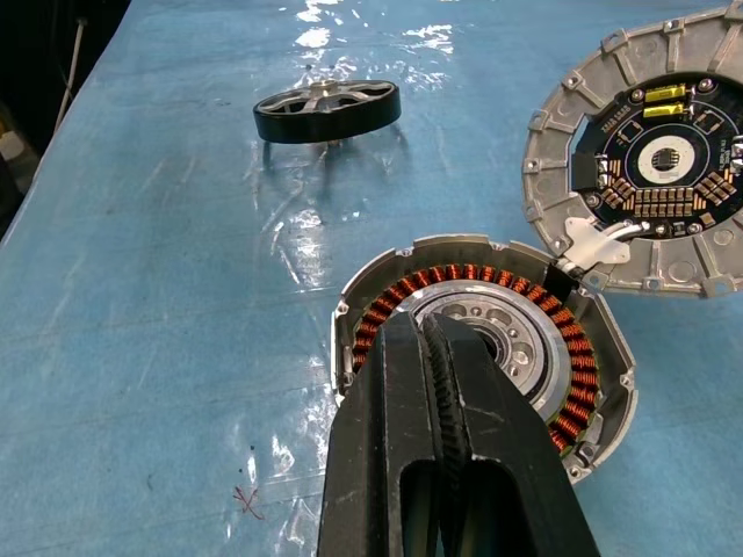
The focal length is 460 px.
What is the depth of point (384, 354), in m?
0.08
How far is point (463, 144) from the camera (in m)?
0.27
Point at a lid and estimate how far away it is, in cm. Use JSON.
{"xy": [633, 163], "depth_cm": 14.9}
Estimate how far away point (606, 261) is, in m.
0.15
